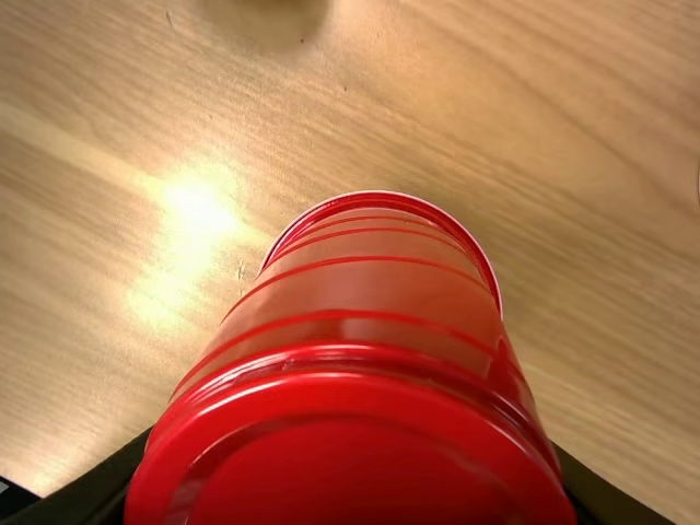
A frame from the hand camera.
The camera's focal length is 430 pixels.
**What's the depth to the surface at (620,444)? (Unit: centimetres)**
roughly 19.8 centimetres

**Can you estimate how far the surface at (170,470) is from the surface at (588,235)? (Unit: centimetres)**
roughly 19.1 centimetres

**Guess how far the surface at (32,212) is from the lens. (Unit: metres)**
roughly 0.212 metres

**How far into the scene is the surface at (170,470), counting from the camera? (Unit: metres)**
roughly 0.064 metres

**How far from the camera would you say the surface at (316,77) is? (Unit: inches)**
roughly 7.5 inches

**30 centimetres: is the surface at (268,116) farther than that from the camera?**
no

